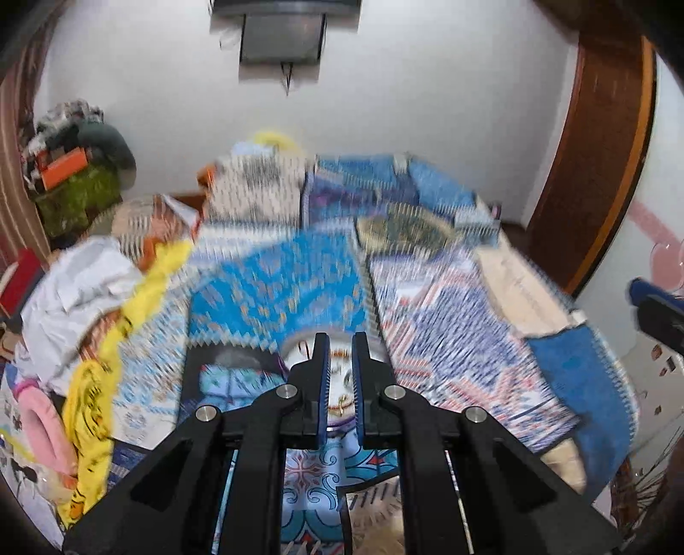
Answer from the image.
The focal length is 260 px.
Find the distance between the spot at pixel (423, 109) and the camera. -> 49.8 in
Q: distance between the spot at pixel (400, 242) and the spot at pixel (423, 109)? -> 49.8 in
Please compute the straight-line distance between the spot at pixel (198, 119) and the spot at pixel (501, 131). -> 75.5 in
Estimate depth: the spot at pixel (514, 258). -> 16.9 in
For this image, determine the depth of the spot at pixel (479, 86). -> 45.7 in
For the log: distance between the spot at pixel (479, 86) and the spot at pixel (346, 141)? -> 37.6 in
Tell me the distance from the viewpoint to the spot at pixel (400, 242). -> 18.2 in
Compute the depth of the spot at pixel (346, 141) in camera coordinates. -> 53.3 in
